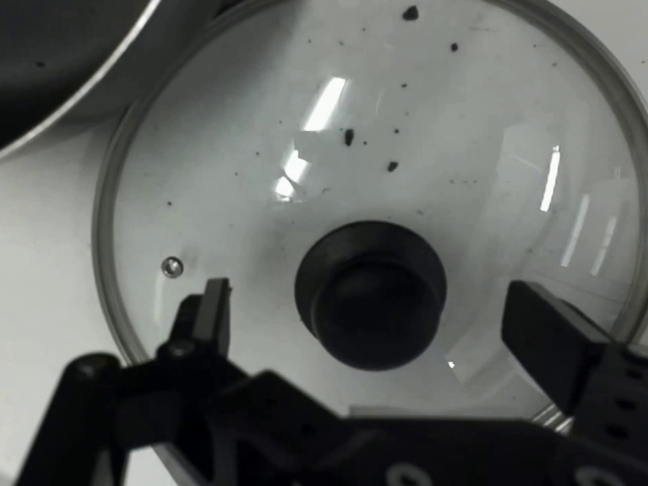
(1) Reading the image from its top edge downward, does the dark round knob seen at (x=374, y=305) come after the lid seen at (x=401, y=124)?
Solution: yes
(2) If the photo were a map with north at the top, would the dark round knob seen at (x=374, y=305) be south of the lid seen at (x=401, y=124)?
Solution: yes
